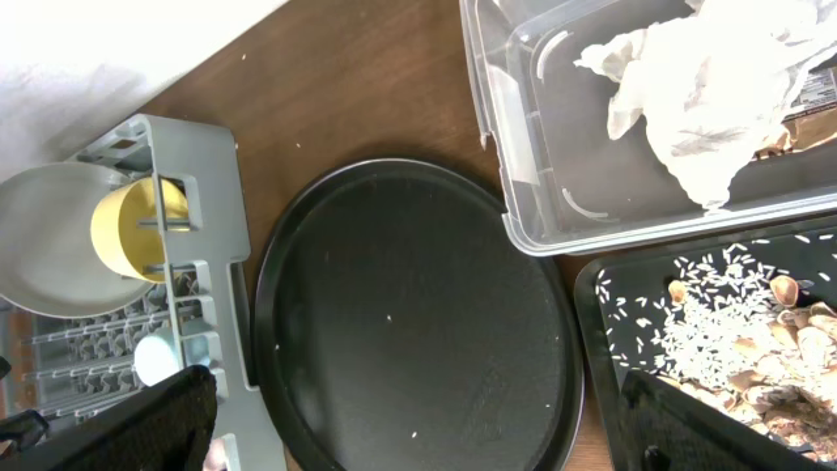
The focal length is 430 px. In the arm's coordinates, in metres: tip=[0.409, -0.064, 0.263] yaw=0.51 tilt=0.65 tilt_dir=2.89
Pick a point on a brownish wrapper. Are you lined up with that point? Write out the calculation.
Brownish wrapper: at (815, 124)
Going straight down, the gripper lands at: (581, 281)
Gap right in the image ≈ 0.130 m
Gap up in the image ≈ 0.101 m
Image right, in the arm's axes = (cos(yaw), sin(yaw)) = (cos(0.51), sin(0.51)) = (0.873, 0.488)
Image up, in the arm's axes = (-sin(yaw), cos(yaw)) = (-0.488, 0.873)
Move = gap right * image right + gap up * image up = 0.130 * (0.873, 0.488) + 0.101 * (-0.488, 0.873) = (0.064, 0.152) m
New position = tip + move = (0.409, -0.064) + (0.064, 0.152) = (0.473, 0.088) m
Distance to move = sqrt(0.064^2 + 0.152^2) = 0.165 m
Lined up (within 0.02 m)? 0.165 >= 0.02, so no
